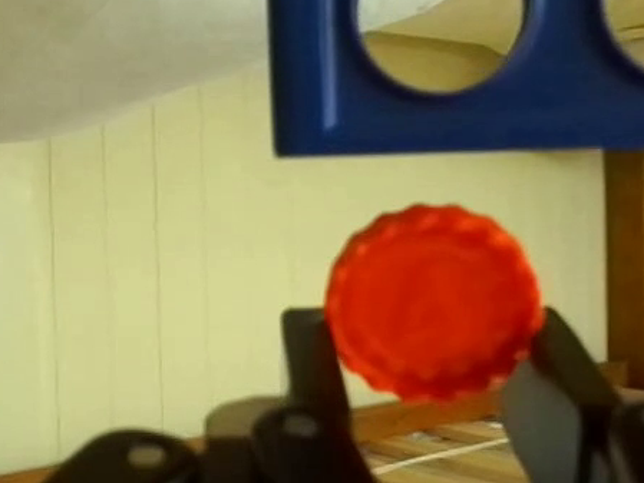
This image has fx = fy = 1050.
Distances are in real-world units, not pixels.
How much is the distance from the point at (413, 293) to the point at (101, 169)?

Just about 4.4 feet.

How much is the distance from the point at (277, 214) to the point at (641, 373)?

Just about 2.8 feet.

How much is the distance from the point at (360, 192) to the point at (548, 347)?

Just about 5.2 feet.

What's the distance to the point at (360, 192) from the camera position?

Looks like 5.7 feet.

